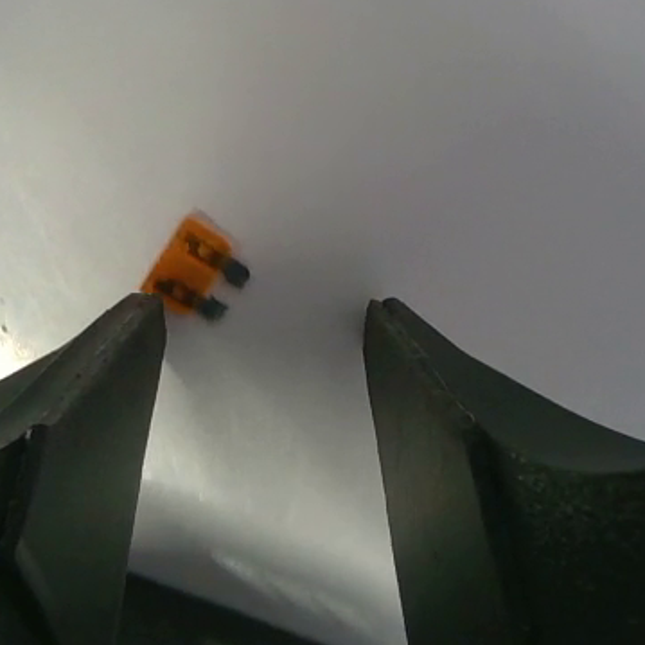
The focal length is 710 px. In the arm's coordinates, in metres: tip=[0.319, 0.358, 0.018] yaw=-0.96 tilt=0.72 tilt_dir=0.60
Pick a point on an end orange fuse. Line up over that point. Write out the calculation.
End orange fuse: pixel (196, 257)
Where the gripper would land: (250, 307)
Gap right in the image ≈ -0.011 m
Gap up in the image ≈ 0.010 m
Image right, in the arm's axes = (cos(yaw), sin(yaw)) = (cos(-0.96), sin(-0.96)) = (0.574, -0.819)
Image up, in the arm's axes = (-sin(yaw), cos(yaw)) = (0.819, 0.574)
Move = gap right × image right + gap up × image up = -0.011 × (0.574, -0.819) + 0.010 × (0.819, 0.574) = (0.002, 0.015) m
Goal = tip + move = (0.319, 0.358) + (0.002, 0.015) = (0.321, 0.373) m
Length of the move = √(0.002² + 0.015²) = 0.015 m
Already lined up (within 0.02 m)? 0.015 < 0.02, so yes
